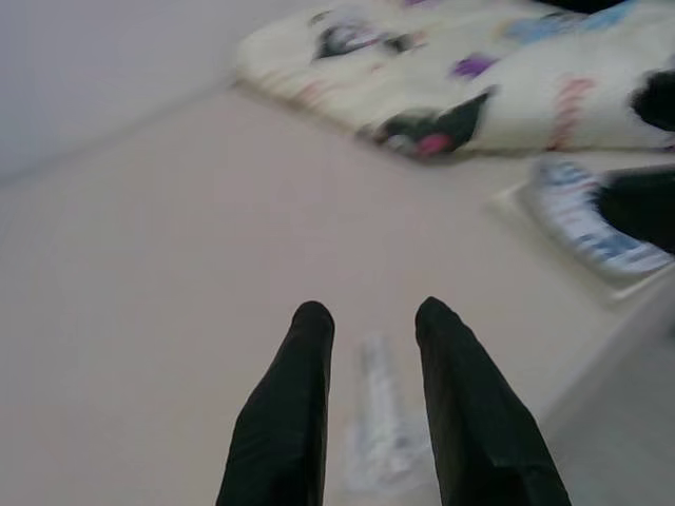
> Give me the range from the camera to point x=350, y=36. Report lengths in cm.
Approx. 89.1 cm.
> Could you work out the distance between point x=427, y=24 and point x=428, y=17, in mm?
Approx. 38 mm.
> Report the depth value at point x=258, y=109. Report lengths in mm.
Approx. 832 mm.
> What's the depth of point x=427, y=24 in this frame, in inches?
Approx. 35.9 in.
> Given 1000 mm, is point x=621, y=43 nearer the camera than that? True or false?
True.
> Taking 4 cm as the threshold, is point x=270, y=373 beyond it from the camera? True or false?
True.
